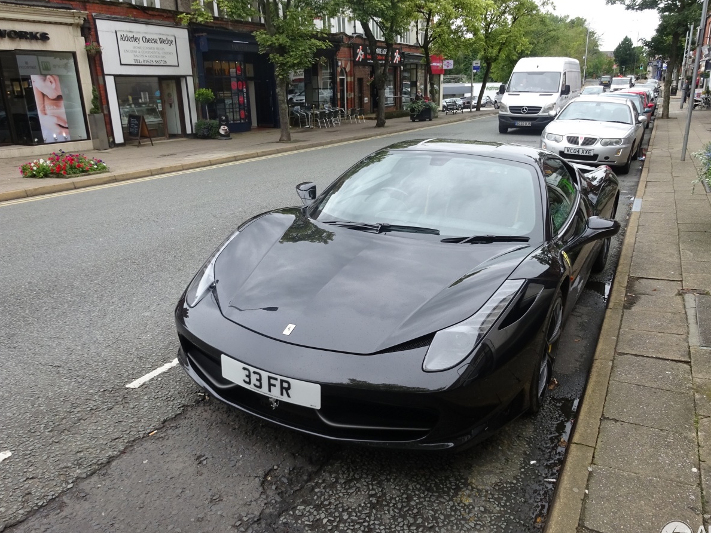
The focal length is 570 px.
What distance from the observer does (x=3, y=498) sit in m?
2.51

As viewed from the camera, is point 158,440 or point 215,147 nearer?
point 158,440

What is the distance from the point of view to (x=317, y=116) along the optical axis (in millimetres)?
26984

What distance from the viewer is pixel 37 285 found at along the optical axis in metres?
5.31

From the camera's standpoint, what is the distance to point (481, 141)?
440 centimetres

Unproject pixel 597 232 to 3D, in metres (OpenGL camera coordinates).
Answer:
(1.64, 0.23, -3.84)

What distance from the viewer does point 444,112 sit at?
4102 cm

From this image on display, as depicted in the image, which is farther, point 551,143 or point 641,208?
point 551,143

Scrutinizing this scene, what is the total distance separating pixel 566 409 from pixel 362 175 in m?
2.10

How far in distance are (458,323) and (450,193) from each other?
4.58ft

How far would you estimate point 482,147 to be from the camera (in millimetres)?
4213

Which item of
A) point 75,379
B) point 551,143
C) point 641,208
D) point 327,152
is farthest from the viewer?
point 327,152

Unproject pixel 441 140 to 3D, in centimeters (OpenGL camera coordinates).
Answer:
(68, 100, -454)

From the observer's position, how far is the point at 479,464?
2750 mm

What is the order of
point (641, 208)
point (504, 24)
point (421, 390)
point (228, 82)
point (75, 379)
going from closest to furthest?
point (421, 390) < point (75, 379) < point (641, 208) < point (228, 82) < point (504, 24)

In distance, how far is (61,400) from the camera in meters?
3.29

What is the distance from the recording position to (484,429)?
8.31 ft

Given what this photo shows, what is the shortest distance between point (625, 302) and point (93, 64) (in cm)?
1829

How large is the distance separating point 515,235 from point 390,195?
911 millimetres

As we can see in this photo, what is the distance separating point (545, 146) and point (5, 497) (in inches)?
433

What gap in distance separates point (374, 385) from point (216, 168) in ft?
41.7

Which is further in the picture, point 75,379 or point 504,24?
point 504,24

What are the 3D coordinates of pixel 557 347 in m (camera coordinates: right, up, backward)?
(1.25, -0.50, -3.51)
